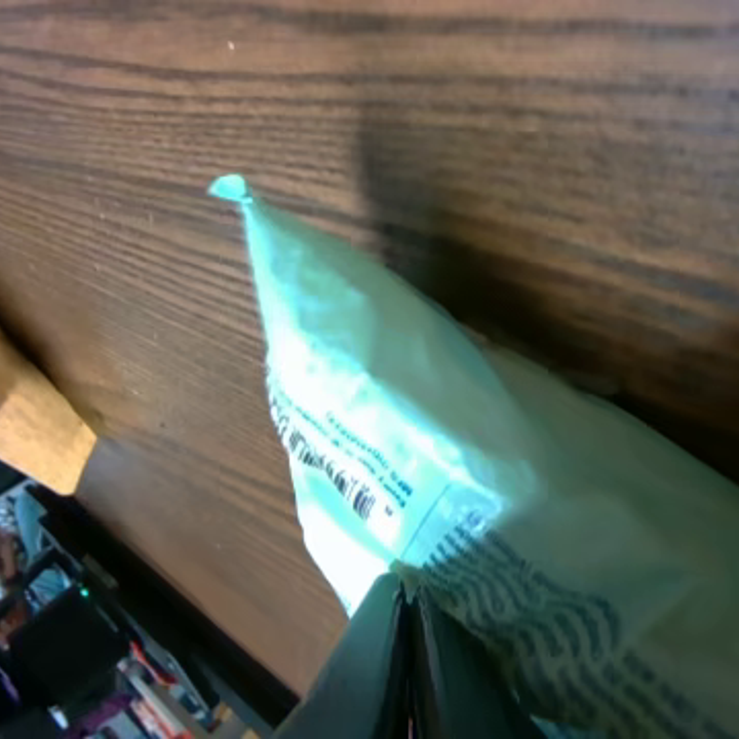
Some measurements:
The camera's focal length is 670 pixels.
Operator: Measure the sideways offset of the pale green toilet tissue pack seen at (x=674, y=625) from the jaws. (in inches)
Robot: 1.0 right
